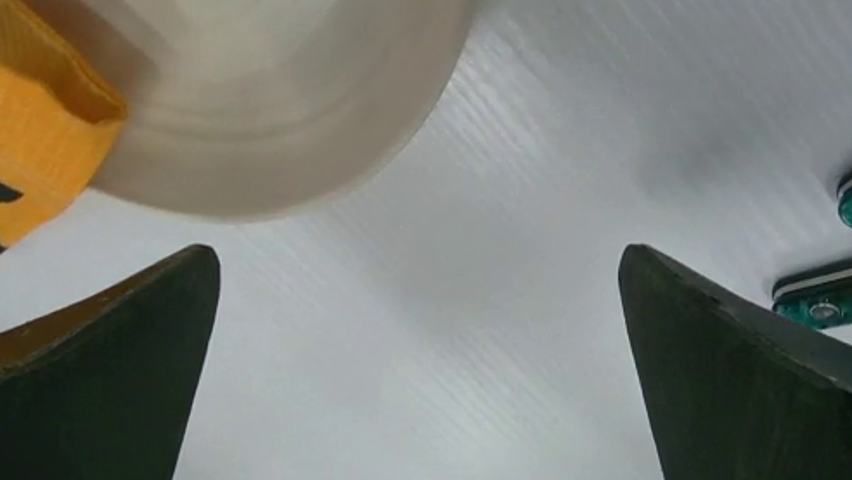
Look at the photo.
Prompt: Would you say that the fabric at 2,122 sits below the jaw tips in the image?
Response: No.

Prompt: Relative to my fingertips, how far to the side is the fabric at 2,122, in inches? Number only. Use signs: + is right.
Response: -4.6

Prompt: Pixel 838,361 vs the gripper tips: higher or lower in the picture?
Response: Lower.

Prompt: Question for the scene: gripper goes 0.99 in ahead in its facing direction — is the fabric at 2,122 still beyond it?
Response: Yes.

